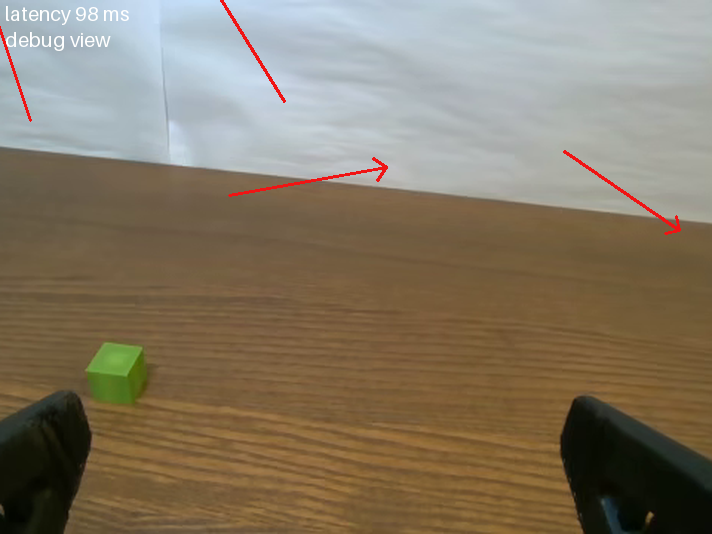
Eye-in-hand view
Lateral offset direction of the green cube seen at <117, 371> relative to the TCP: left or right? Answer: left
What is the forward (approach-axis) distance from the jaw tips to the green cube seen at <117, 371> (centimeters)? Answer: 13.5
